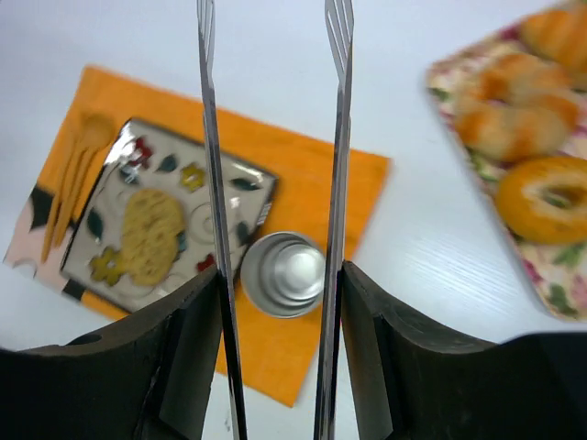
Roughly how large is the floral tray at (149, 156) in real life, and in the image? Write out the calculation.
Physical span ≈ 21.0 cm
Opposite edges: (118, 305), (190, 139)
Span in pixels = sqrt((190 - 118)^2 + (305 - 139)^2) = 181 px
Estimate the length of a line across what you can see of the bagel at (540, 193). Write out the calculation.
Physical span ≈ 7.8 cm
Opposite edges: (540, 159), (540, 243)
Span in pixels = 243 - 159 = 84 px
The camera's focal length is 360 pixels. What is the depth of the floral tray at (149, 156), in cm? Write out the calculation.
Depth = focal length * physical span / span in pixels = 360 * 21.0 / 181 = 41.8 cm
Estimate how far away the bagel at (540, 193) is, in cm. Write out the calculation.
Depth = focal length * physical span / span in pixels = 360 * 7.8 / 84 = 33.4 cm
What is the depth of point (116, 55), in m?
0.472
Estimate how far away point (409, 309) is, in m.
0.094
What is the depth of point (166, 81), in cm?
45.3
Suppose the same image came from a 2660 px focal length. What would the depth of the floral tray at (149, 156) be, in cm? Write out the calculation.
Depth = focal length * physical span / span in pixels = 2660 * 21.0 / 181 = 308.6 cm
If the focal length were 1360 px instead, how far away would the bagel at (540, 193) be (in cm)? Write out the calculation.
Depth = focal length * physical span / span in pixels = 1360 * 7.8 / 84 = 126.3 cm
